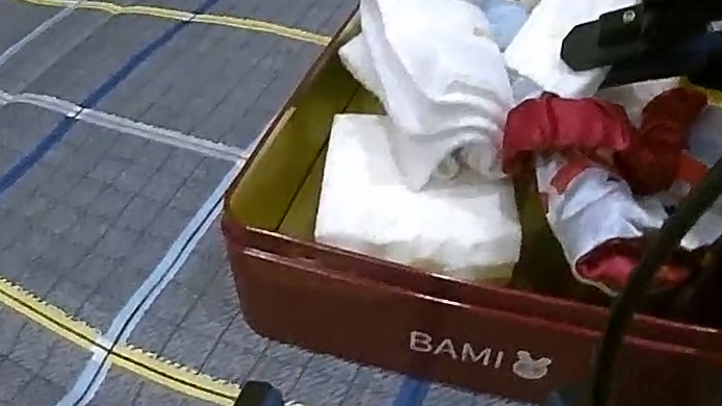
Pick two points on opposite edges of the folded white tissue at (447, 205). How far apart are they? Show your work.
Actual span ≈ 7.3 cm
Edges: (324, 173), (521, 225)
Apparent span = √((521 − 324)² + (225 − 173)²) = 204 px
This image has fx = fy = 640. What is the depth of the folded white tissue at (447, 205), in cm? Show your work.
Depth = focal length × actual span / apparent span = 640 × 7.3 / 204 = 22.9 cm
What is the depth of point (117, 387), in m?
0.19
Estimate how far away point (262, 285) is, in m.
0.20
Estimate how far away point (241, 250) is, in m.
0.19
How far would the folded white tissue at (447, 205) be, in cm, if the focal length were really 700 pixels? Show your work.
Depth = focal length × actual span / apparent span = 700 × 7.3 / 204 = 25.0 cm
